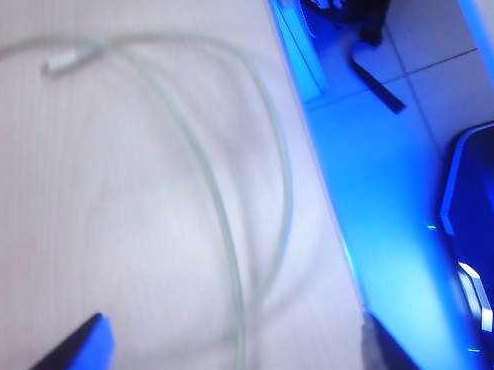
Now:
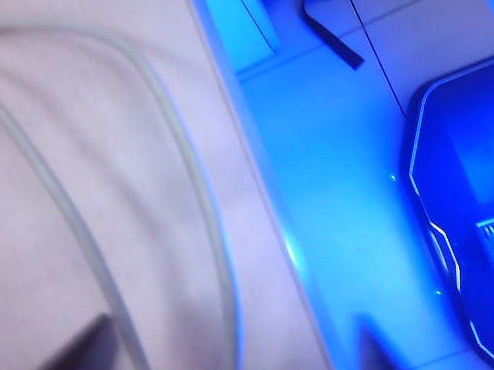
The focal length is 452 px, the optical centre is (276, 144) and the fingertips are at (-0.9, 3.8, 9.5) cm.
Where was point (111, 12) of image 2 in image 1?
[224, 31]
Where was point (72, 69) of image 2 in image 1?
[196, 66]
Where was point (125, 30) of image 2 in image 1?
[233, 42]
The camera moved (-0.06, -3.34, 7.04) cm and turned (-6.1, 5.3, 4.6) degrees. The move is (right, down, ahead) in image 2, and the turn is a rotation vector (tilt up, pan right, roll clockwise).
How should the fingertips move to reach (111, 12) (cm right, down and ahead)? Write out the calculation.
In image 1: (224, 31)
Lens distortion: small
With the camera's turn undone = (224, 31) rotated by (6.1, -5.3, -4.6) degrees = (167, -17)
Disparity in x = 167 − 111 = 56 px
Pixels from centre = 167 − 276 = -109 px
Depth = (focal length × move right − pixels from centre × move ahead) / disparity = (452 × (-0.06) − (-109) × 7.04) / 56 = (-27.12 − (-767.36)) / 56 = 740.24 / 56 = 13.2 cm
Right of the camera = (x − centre x) × depth / focal length = (111 − 276) × 13.2 / 452 = -4.8 cm
Down from the camera = (y − centre y) × depth / focal length = (12 − 144) × 13.2 / 452 = -3.9 cm
From the fingertips = (right, down, depth) − fingertips = (-4.8, -3.9, 13.2) − (-0.9, 3.8, 9.5) = (-3.9, -7.7, 3.7) cm
If I closed now, would that point be between the fingertips? no
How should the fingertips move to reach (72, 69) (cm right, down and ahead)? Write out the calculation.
In image 1: (196, 66)
Lens distortion: small
With the camera's turn undone = (196, 66) rotated by (6.1, -5.3, -4.6) degrees = (141, 22)
Disparity in x = 141 − 72 = 69 px
Pixels from centre = 141 − 276 = -135 px
Depth = (focal length × move right − pixels from centre × move ahead) / disparity = (452 × (-0.06) − (-135) × 7.04) / 69 = (-27.12 − (-950.4)) / 69 = 923.28 / 69 = 13.4 cm
Right of the camera = (x − centre x) × depth / focal length = (72 − 276) × 13.4 / 452 = -6.0 cm
Down from the camera = (y − centre y) × depth / focal length = (69 − 144) × 13.4 / 452 = -2.2 cm
From the fingertips = (right, down, depth) − fingertips = (-6.0, -2.2, 13.4) − (-0.9, 3.8, 9.5) = (-5.1, -6.0, 3.9) cm
If I closed now, would that point be between the fingertips? no
